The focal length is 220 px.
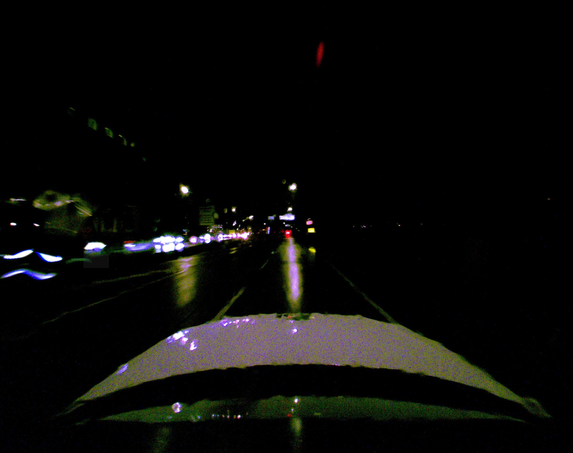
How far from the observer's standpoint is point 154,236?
49085mm

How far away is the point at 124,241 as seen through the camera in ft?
70.4

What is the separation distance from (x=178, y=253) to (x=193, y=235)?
795 cm

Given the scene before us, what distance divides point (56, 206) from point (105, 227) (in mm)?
10155

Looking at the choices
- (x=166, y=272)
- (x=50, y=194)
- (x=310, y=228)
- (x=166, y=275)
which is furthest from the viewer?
(x=310, y=228)

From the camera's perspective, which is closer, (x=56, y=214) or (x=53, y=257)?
(x=53, y=257)

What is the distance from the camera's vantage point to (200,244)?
22349 millimetres

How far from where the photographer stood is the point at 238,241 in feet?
111

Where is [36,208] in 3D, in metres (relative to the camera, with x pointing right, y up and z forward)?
(-22.96, 1.66, 21.05)

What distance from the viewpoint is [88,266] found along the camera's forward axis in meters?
9.30

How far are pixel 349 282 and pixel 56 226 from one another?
2365 inches

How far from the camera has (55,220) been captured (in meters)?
44.4

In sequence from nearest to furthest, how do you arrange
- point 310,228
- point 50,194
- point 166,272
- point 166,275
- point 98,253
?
point 166,275, point 166,272, point 98,253, point 50,194, point 310,228

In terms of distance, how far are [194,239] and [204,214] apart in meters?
2.55

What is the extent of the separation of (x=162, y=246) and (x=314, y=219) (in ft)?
78.4

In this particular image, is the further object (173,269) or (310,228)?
(310,228)

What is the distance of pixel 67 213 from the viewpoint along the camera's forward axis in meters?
44.6

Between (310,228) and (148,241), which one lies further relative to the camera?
(148,241)

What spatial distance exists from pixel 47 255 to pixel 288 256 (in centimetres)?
6393

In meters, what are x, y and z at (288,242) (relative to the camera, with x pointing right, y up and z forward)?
(0.78, -5.13, 74.12)

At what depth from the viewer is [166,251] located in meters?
15.6

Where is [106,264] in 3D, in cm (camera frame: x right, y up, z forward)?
(-797, -165, 1006)

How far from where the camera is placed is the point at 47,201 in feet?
65.6
